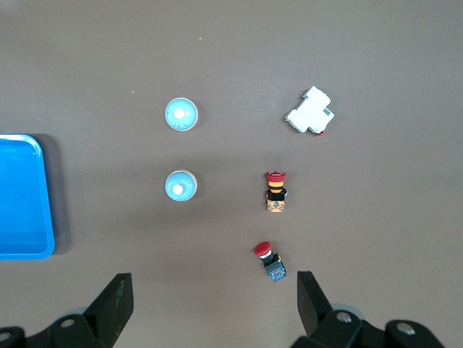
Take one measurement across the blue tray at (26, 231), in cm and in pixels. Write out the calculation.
Actual size: about 26.1 cm
Edges: (27, 135), (27, 259)
Size in pixels = 259 - 135 = 124 px
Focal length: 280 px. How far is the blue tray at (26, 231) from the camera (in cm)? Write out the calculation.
Distance = focal length * actual size / size in pixels = 280 * 26.1 / 124 = 58.9 cm
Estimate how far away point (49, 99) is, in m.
0.559
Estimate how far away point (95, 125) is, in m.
0.566
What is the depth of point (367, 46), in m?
0.521
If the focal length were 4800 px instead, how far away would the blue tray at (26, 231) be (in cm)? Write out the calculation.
Distance = focal length * actual size / size in pixels = 4800 * 26.1 / 124 = 1010.3 cm
